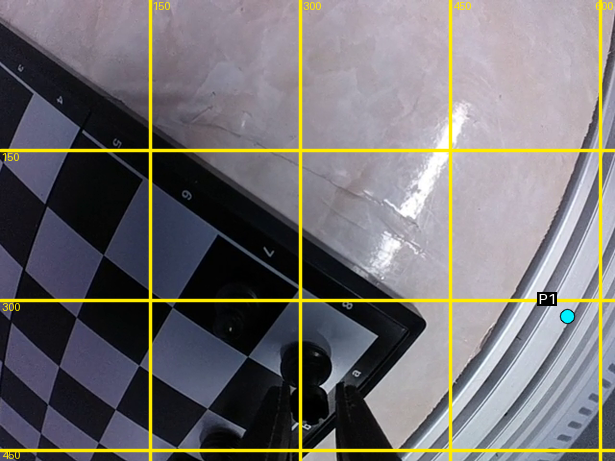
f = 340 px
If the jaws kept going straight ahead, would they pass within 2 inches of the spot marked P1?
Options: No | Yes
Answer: No
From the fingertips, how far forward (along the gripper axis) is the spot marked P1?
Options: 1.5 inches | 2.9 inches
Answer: 1.5 inches
